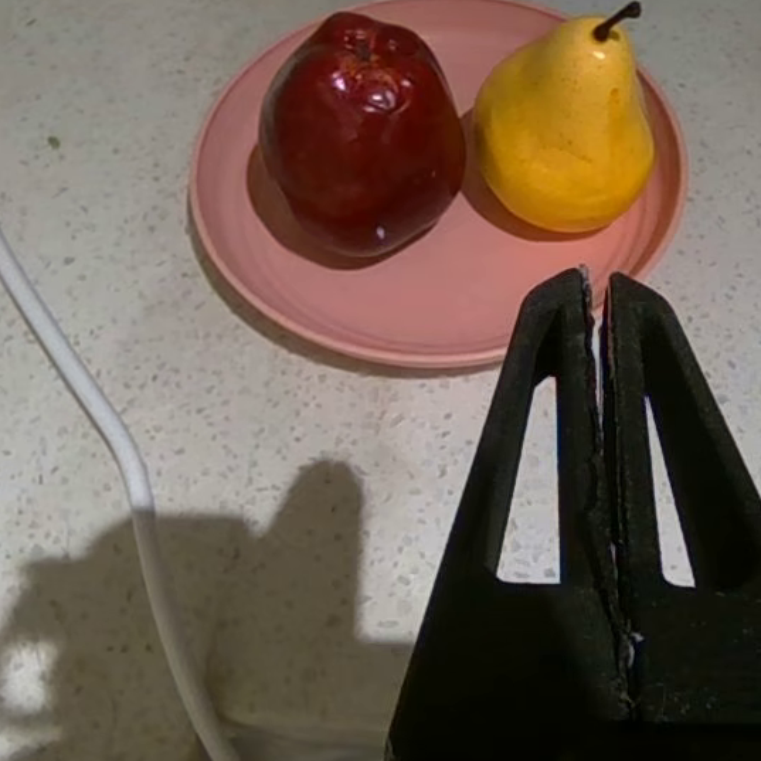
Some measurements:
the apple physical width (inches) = 2.8
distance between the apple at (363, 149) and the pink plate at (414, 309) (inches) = 2.7
